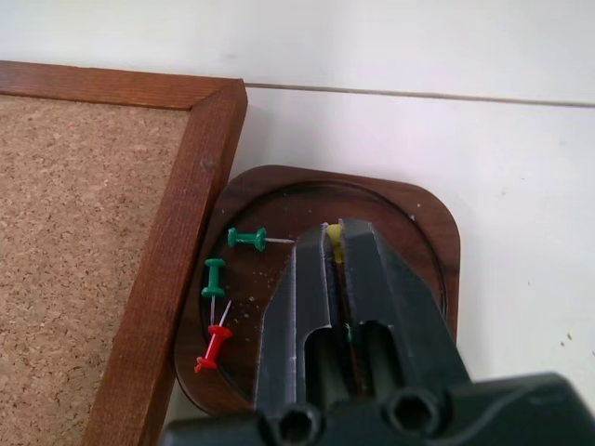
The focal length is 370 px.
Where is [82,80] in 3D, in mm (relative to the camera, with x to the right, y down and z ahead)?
(-99, -67, 169)

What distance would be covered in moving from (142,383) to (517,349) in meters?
0.127

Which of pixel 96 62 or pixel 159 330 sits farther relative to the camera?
pixel 96 62

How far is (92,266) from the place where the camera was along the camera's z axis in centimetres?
13.5

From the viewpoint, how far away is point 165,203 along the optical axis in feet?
0.460

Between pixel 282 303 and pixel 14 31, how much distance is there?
23.2cm

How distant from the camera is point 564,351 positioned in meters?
0.126

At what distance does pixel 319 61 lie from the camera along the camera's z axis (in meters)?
0.183

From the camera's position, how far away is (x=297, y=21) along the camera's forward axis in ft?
0.640

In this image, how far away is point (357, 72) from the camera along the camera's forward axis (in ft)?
0.591

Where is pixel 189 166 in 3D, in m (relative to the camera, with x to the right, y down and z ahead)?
(-0.042, -0.022, 0.146)

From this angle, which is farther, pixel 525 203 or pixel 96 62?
pixel 96 62

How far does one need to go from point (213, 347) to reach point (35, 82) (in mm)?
152

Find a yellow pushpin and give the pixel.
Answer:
(334, 235)

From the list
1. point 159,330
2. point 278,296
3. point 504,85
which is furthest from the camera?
point 504,85

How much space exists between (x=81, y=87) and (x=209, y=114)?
0.065 m

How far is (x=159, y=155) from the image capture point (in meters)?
0.153

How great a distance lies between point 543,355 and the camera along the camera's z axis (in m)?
0.126

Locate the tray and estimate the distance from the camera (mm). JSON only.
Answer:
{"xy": [418, 233], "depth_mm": 138}
